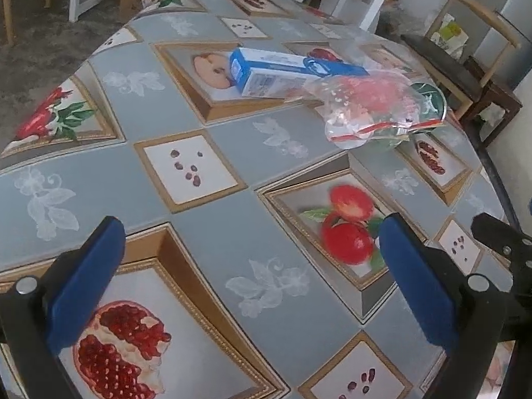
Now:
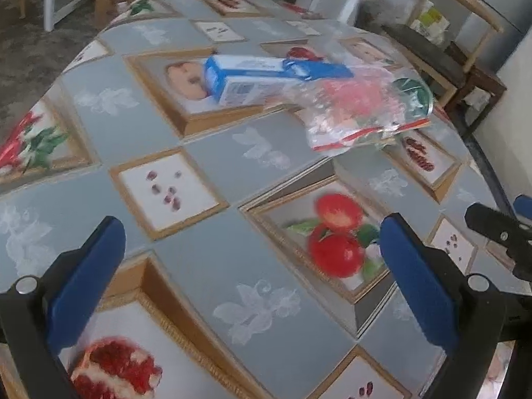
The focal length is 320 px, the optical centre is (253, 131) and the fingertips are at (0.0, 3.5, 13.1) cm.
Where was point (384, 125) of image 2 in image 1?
[398, 121]
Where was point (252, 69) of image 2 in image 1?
[276, 63]
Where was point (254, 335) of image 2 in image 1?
[264, 310]
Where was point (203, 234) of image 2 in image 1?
[220, 211]
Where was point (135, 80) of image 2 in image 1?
[162, 65]
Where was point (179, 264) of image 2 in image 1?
[195, 237]
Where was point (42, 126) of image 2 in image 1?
[71, 100]
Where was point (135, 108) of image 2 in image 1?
[161, 91]
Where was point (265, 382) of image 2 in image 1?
[270, 359]
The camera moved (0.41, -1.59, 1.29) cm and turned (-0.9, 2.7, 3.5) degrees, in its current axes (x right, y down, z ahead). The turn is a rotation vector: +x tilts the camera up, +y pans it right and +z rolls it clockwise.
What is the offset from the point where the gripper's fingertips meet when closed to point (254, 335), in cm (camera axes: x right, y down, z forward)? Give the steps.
In image 1: (264, 310)
Lens distortion: too large to triangulate
Depth: about 16.7 cm
Right of the camera: about 0.1 cm
Down from the camera: about 12.5 cm
Offset = (right, down, depth) - fingertips = (0.1, 12.5, 16.7) - (0.0, 3.5, 13.1) = (0.1, 9.0, 3.6) cm
Would the fingertips close on that exact spot? no
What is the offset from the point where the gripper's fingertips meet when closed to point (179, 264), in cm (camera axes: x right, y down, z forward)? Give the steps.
In image 1: (195, 237)
Lens distortion: too large to triangulate
Depth: about 18.7 cm
Right of the camera: about -4.7 cm
Down from the camera: about 8.5 cm
Offset = (right, down, depth) - fingertips = (-4.7, 8.5, 18.7) - (0.0, 3.5, 13.1) = (-4.7, 5.0, 5.6) cm
Would the fingertips close on that exact spot? no
